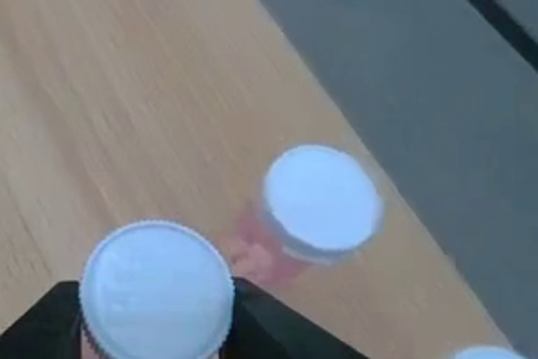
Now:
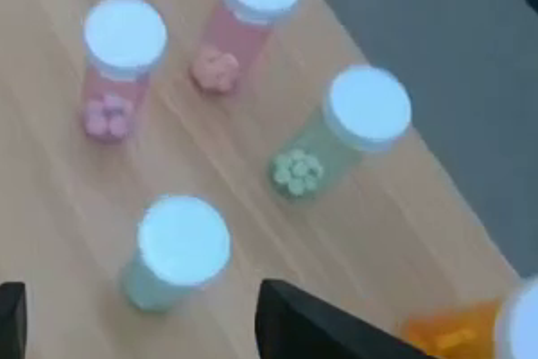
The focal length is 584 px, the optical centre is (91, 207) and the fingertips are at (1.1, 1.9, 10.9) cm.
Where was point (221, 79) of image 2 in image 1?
[252, 277]
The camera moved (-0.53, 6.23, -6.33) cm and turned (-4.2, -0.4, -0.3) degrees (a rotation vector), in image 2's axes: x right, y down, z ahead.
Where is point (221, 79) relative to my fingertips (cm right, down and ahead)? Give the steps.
In image 1: (252, 277)
Lens distortion: small
Without the rotation = (252, 277) rotated by (4.2, 0.4, 0.3) degrees = (255, 235)
Shift in y = 235 - 79 = 156 px
Pixels from centre = 235 - 207 = 28 px
Depth = (focal length * move down - pixels from centre * move ahead) / shift = (584 * 6.23 - 28 * (-6.33)) / 156 = (3638.32 - (-177.24)) / 156 = 3815.56 / 156 = 24.5 cm
Right of the camera = (x - centre x) * depth / focal length = (221 - 91) * 24.5 / 584 = 5.5 cm
Down from the camera = (y - centre y) * depth / focal length = (79 - 207) * 24.5 / 584 = -5.4 cm
Offset = (right, down, depth) - fingertips = (5.5, -5.4, 24.5) - (1.1, 1.9, 10.9) = (4.4, -7.3, 13.6) cm
Is that point where the fingertips would close? no
